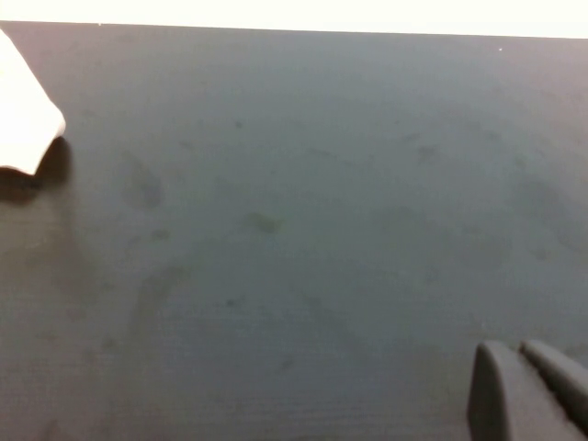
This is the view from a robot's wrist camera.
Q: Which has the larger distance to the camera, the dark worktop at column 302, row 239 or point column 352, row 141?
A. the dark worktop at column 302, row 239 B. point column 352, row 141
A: B.
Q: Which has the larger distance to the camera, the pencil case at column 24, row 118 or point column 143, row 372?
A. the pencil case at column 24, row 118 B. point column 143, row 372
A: A.
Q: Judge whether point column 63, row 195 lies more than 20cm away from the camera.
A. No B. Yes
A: B.
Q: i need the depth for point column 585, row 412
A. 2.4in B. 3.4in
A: B.
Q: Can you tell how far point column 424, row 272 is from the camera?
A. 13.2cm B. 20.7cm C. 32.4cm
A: C.
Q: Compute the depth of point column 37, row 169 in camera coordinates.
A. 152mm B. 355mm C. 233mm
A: B.
